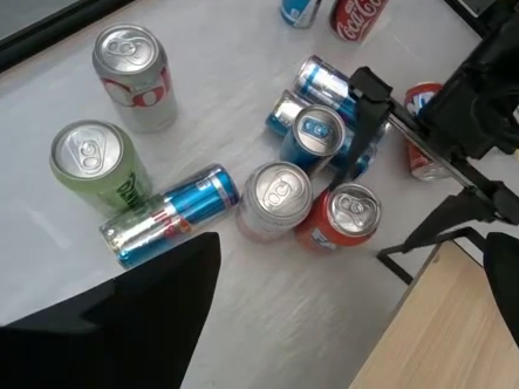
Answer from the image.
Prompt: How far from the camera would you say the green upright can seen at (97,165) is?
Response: The camera sees the green upright can seen at (97,165) at a depth of 309 mm.

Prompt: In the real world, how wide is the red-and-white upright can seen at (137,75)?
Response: The span of the red-and-white upright can seen at (137,75) from edge to edge is 66 mm.

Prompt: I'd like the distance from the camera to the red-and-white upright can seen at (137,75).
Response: The picture puts the red-and-white upright can seen at (137,75) at a depth of 341 mm.

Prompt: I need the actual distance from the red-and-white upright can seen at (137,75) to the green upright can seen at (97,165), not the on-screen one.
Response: The real-world distance between the red-and-white upright can seen at (137,75) and the green upright can seen at (97,165) is approximately 90 mm.

